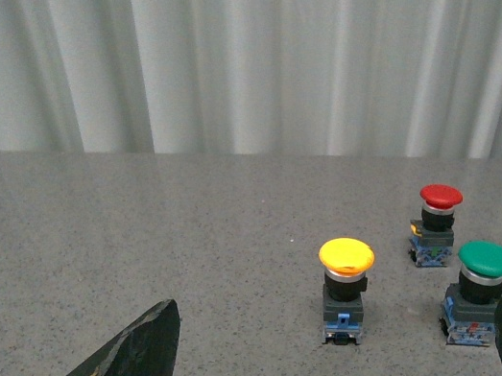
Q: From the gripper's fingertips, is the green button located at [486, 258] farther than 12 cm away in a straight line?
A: yes
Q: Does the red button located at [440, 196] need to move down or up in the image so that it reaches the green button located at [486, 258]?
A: down
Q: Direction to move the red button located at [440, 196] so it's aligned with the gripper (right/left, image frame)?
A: left
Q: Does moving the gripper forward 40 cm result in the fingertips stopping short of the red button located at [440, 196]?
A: no
